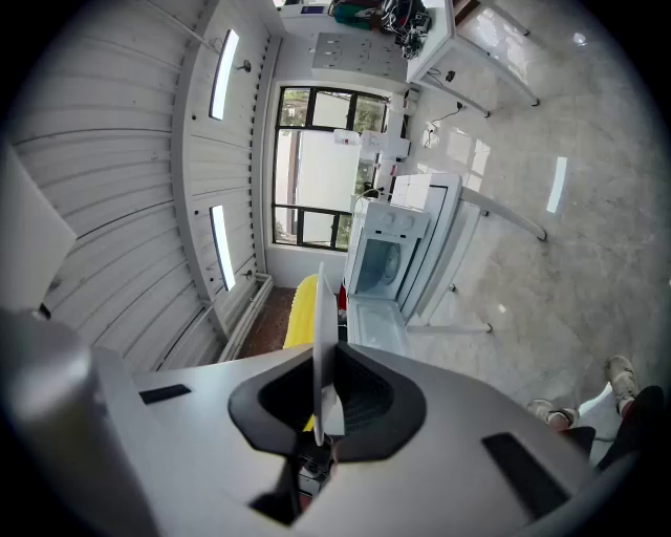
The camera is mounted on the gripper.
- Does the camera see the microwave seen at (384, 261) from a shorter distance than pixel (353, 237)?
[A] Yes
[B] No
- B
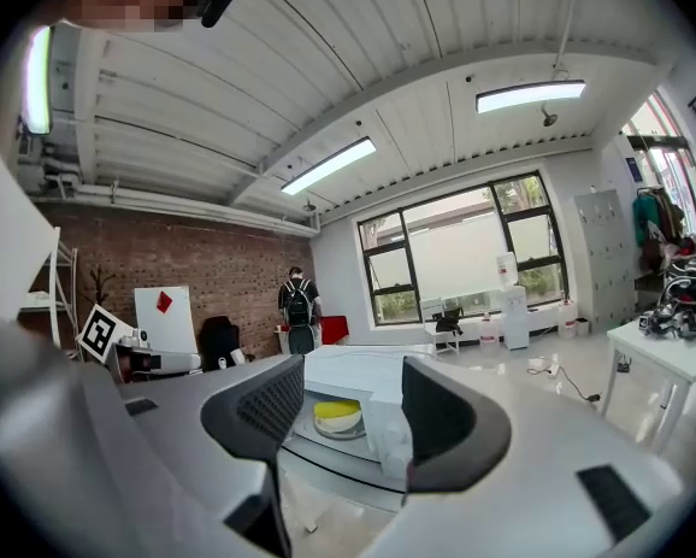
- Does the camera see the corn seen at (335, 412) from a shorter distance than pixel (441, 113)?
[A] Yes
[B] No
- A
